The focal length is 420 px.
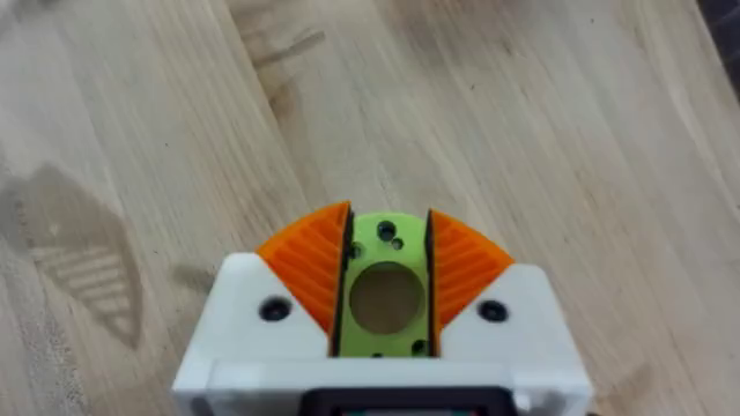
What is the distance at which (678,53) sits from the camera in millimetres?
275

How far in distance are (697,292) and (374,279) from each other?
0.188m

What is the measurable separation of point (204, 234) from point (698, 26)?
1.114ft

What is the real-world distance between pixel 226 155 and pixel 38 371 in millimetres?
136

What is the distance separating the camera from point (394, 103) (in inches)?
9.77

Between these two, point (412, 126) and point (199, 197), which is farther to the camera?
point (412, 126)

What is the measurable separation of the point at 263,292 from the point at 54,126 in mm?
173

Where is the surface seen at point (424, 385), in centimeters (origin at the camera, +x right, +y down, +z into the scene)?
(1.2, 4.6, 10.5)

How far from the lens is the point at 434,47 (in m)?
0.259

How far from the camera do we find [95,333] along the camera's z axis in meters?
0.207

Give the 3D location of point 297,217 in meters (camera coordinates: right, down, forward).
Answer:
(-0.042, 0.008, 0.228)

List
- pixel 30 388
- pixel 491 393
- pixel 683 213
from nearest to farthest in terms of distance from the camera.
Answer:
pixel 491 393, pixel 30 388, pixel 683 213

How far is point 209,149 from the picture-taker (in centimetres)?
23.2

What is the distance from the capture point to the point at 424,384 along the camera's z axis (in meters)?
0.105

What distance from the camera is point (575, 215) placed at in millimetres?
244

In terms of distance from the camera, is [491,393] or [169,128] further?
[169,128]

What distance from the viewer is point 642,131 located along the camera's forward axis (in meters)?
0.260

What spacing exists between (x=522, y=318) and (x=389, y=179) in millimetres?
121

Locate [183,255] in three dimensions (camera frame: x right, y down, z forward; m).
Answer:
(-0.099, 0.028, 0.218)

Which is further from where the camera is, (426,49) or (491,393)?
(426,49)

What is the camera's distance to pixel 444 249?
0.554 feet

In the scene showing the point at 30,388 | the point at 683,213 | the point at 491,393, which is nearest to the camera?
the point at 491,393

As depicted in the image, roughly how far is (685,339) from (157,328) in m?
0.281
